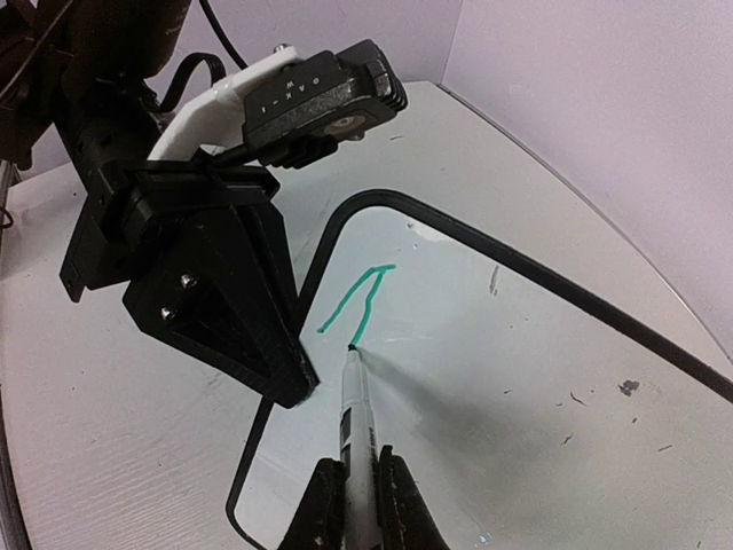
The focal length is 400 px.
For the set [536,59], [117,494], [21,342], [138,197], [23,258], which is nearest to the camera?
[138,197]

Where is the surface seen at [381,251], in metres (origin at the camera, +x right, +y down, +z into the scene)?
(0.007, -0.007, 0.119)

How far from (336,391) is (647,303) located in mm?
437

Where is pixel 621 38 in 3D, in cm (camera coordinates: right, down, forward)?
(35.1, -31.7, 37.8)

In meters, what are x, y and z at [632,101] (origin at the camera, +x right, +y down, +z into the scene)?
(0.369, -0.235, 0.405)

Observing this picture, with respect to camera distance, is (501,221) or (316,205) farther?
(501,221)

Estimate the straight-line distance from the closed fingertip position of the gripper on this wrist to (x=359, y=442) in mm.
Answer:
10

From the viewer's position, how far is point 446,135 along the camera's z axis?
54.1 centimetres

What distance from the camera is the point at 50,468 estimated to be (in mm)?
206

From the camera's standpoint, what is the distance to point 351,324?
0.13 metres

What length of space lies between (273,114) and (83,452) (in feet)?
0.90

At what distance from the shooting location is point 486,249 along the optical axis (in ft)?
0.35

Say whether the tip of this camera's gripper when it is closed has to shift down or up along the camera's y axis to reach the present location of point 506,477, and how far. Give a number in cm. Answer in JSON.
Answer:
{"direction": "down", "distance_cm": 2.1}

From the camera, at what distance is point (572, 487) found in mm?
114

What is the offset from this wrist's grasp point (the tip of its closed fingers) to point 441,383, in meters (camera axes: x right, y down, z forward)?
(0.025, -0.016, 0.031)

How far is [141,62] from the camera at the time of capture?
132 mm

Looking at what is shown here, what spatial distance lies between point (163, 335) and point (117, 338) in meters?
0.18

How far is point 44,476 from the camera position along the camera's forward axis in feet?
0.66

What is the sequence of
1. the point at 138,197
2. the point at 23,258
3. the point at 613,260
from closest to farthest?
the point at 138,197, the point at 23,258, the point at 613,260

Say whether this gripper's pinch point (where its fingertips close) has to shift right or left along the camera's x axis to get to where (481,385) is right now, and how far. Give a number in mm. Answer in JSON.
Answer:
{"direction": "right", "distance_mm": 37}

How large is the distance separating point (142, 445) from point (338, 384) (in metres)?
0.19

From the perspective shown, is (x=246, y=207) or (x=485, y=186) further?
(x=485, y=186)

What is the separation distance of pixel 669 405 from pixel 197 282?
16.8 cm

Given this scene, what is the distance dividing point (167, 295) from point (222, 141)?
0.06 meters

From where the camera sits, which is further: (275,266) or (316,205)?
(316,205)

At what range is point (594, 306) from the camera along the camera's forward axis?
9.9cm

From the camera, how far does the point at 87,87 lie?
125mm
